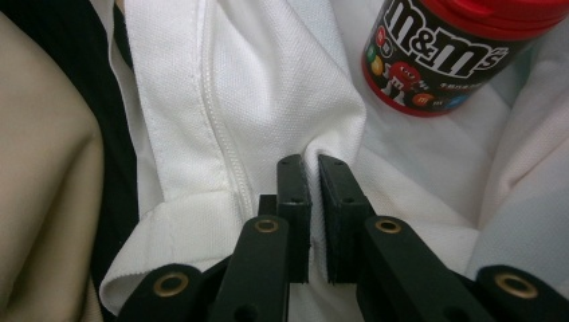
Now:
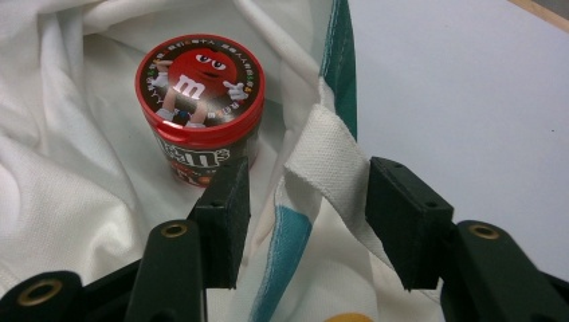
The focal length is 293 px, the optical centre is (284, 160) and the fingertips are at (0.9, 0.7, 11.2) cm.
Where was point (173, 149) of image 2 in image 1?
[431, 37]
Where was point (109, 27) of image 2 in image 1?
out of view
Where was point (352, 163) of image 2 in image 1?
out of view
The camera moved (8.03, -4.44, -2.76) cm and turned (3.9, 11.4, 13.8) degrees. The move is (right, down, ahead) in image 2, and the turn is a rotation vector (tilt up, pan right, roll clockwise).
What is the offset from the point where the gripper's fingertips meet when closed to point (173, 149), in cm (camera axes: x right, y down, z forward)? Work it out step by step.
Match in image 1: (431, 37)
Lens distortion: small
With the camera's turn undone = (431, 37) rotated by (-3.9, -11.4, -13.8) degrees = (334, 45)
Disparity in x = 334 - 173 = 161 px
Pixels from centre = 334 - 284 = 50 px
Depth = (focal length * move right - pixels from centre * move ahead) / disparity = (293 * 8.03 - 50 * (-2.76)) / 161 = (2352.79 - (-138)) / 161 = 2490.79 / 161 = 15.5 cm
Right of the camera = (x - centre x) * depth / focal length = (173 - 284) * 15.5 / 293 = -5.9 cm
Down from the camera = (y - centre y) * depth / focal length = (149 - 160) * 15.5 / 293 = -0.6 cm
From the fingertips = (right, down, depth) - fingertips = (-5.9, -0.6, 15.5) - (0.9, 0.7, 11.2) = (-6.8, -1.3, 4.3) cm
Between the fingers? no
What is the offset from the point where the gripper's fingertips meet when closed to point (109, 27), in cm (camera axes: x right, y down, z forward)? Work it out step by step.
Match in image 1: out of view, so can't triangulate
Depth ~ 22.3 cm
Right of the camera ~ -13.5 cm
Down from the camera ~ -10.3 cm
From the fingertips = (right, down, depth) - fingertips = (-13.5, -10.3, 22.3) - (0.9, 0.7, 11.2) = (-14.4, -11.0, 11.1) cm
Between the fingers? no
